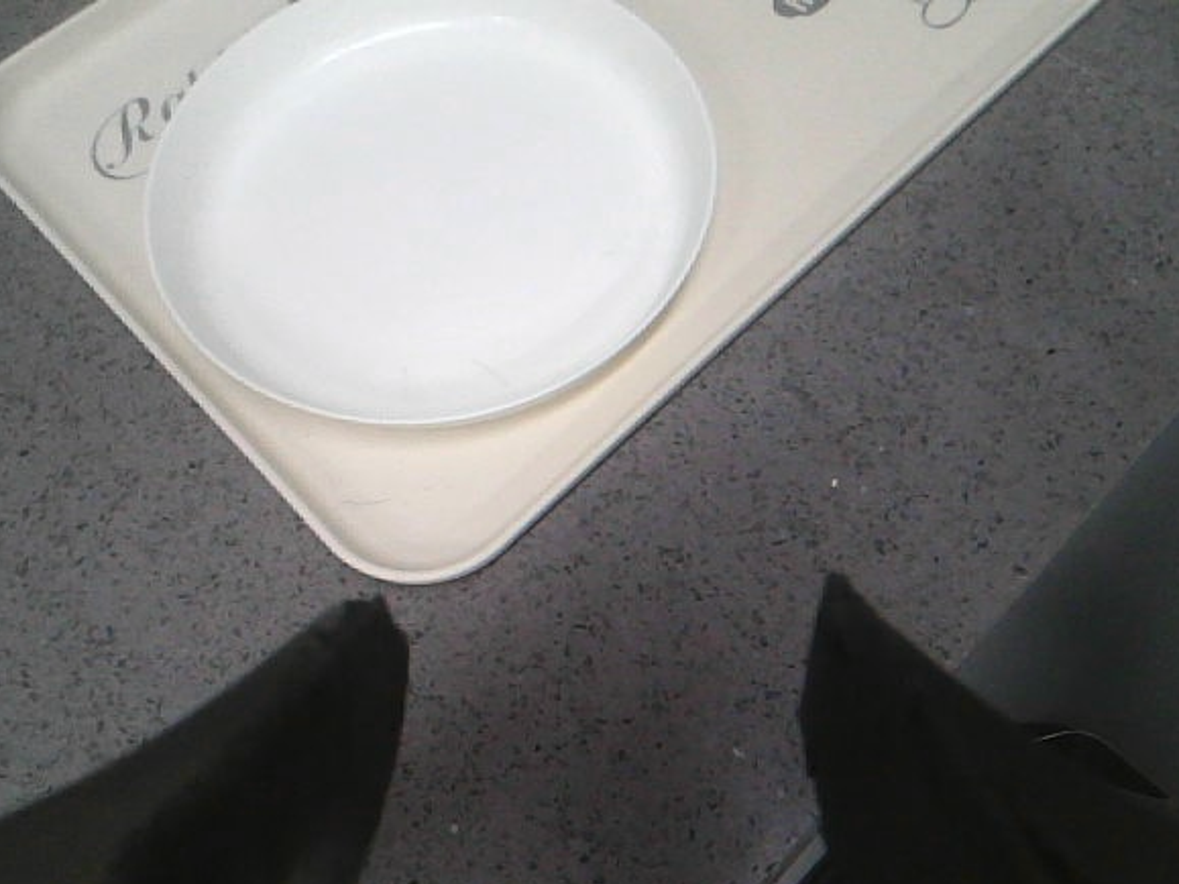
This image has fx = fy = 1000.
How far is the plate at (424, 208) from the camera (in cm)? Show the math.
True span ≈ 18.1 cm
Opposite edges: (147, 212), (709, 212)
Span in pixels = 709 - 147 = 562 px
Depth = focal length × true span / span in pixels = 1000 × 18.1 / 562 = 32.2 cm
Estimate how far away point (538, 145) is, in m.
0.348
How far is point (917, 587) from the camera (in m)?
0.278
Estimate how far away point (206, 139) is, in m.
0.344
